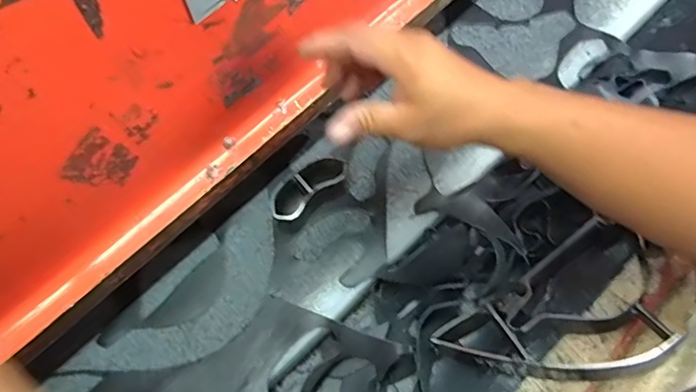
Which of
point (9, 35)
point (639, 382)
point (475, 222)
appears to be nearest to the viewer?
point (9, 35)

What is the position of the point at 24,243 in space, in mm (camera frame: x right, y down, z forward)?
(-208, 30, 341)

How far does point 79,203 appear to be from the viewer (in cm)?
35.5

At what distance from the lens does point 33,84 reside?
277 millimetres

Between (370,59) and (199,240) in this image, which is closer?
(370,59)

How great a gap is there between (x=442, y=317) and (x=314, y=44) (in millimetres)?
247

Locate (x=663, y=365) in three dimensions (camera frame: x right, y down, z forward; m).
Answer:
(0.240, 0.129, 0.403)

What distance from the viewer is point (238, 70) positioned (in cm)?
39.2

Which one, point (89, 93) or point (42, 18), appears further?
point (89, 93)

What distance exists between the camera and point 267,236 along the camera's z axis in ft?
1.56

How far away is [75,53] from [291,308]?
25.6 centimetres

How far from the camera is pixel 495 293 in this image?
0.45 m

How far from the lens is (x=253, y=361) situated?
42.8 cm

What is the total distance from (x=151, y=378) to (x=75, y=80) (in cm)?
24.7

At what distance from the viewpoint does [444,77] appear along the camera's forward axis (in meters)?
0.34

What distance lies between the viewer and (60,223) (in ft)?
1.16

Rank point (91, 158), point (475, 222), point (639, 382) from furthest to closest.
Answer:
point (475, 222) > point (639, 382) > point (91, 158)

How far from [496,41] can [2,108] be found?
1.515ft

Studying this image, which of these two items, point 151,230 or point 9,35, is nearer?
point 9,35

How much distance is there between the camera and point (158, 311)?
0.45 meters

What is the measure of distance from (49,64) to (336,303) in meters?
0.28

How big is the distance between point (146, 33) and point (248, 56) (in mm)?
92

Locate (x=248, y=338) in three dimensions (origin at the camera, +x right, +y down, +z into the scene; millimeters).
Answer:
(-82, 117, 436)
